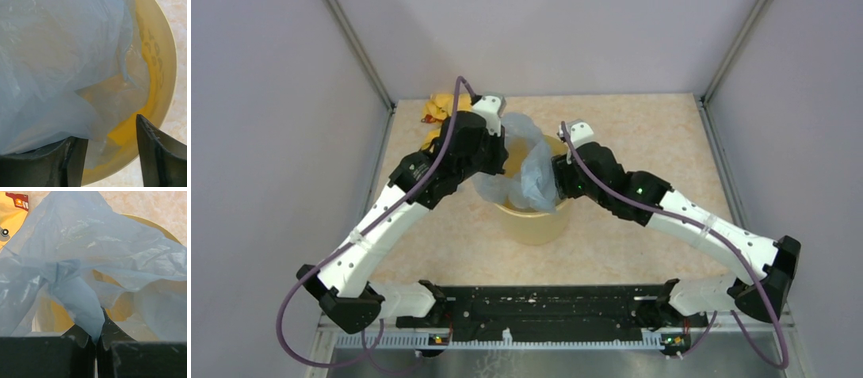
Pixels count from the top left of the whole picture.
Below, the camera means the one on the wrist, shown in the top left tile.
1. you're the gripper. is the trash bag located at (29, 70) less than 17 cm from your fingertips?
Yes.
